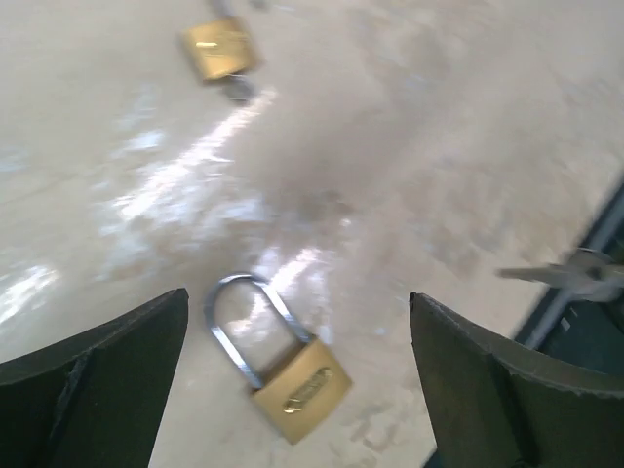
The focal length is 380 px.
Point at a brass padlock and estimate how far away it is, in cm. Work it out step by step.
Location: (219, 46)
Endpoints: (210, 22), (231, 74)
Span in pixels = sqrt((231 - 210)**2 + (74 - 22)**2) = 56 px
True span ~ 3.2 cm
Distance from the camera = focal length * true span / span in pixels = 380 * 3.2 / 56 = 21.7 cm
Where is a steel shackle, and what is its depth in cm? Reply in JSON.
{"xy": [258, 282], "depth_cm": 24.8}
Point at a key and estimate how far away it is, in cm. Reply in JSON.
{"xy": [590, 275], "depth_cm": 12.3}
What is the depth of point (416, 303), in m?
0.138
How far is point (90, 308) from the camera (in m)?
0.210
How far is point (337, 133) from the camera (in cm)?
27.0
